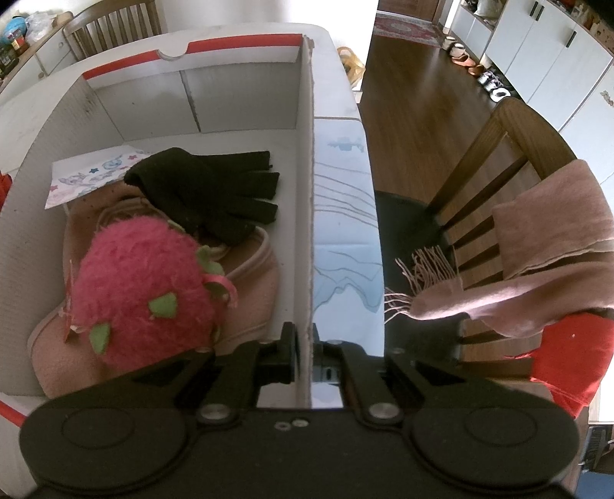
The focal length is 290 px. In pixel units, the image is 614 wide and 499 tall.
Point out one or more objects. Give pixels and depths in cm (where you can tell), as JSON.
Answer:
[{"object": "beige slipper", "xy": [250, 296], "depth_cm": 19.1}, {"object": "pink plush", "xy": [142, 288], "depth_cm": 12.4}, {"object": "box wall", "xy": [306, 192]}]

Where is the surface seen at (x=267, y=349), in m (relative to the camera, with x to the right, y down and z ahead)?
(-0.012, 0.030, 0.097)

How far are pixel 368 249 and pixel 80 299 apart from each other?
205 millimetres

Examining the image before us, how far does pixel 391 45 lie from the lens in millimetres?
1593

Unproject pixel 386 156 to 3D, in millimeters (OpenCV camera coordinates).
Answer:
(382, -483, 1182)

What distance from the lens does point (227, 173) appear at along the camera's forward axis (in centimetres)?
23.0

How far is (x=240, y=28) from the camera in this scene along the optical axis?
354 mm

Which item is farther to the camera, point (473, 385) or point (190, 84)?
point (190, 84)

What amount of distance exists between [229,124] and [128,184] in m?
0.131

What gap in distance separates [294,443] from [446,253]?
1.994 feet

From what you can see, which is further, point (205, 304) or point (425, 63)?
point (425, 63)

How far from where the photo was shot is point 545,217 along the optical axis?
11.68 inches

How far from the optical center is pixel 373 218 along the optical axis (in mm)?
237

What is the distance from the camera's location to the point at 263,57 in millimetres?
181

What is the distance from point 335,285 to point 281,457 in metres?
0.175

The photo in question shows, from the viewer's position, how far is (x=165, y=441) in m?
0.044

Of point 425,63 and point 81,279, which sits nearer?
point 81,279

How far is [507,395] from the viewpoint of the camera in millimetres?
55
